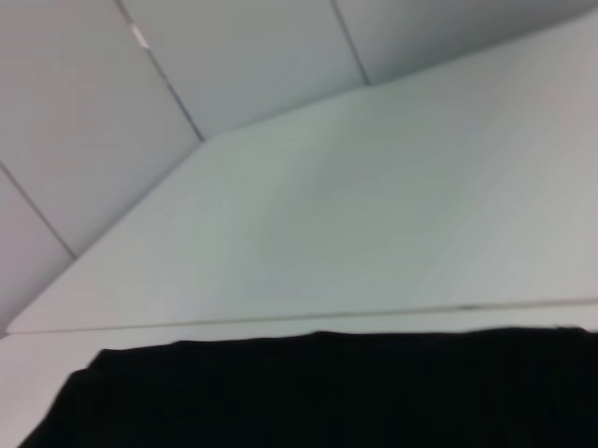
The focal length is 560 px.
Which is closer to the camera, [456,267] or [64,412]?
[456,267]

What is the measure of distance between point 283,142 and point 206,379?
1.805 feet

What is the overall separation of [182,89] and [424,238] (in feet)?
2.581

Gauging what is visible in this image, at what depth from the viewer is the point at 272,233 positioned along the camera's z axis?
0.674m

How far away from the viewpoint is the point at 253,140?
1054 millimetres

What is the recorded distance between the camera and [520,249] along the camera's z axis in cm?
44.1

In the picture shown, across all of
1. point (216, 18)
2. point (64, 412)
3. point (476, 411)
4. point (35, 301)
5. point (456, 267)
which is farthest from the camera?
point (216, 18)

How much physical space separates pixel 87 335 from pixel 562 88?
0.618m

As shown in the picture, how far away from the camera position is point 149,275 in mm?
742

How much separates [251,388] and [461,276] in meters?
0.186

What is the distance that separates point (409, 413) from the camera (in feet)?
1.159

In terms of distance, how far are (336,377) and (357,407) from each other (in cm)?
3.8

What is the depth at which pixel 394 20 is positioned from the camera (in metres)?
0.908

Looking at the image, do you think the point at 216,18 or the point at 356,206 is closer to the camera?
the point at 356,206

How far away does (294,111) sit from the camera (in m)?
1.084

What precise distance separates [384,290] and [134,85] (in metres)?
0.798

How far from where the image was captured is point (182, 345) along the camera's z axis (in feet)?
1.788

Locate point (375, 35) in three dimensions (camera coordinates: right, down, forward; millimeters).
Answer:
(116, -313, 934)

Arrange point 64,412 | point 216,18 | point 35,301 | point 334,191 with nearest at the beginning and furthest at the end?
point 64,412, point 334,191, point 35,301, point 216,18

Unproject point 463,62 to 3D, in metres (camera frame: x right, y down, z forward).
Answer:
(0.244, -0.251, 0.872)

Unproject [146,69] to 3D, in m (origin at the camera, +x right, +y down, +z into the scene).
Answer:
(-0.310, -0.307, 1.117)

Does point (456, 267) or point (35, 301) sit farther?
point (35, 301)

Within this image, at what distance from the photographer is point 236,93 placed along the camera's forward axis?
1112 mm
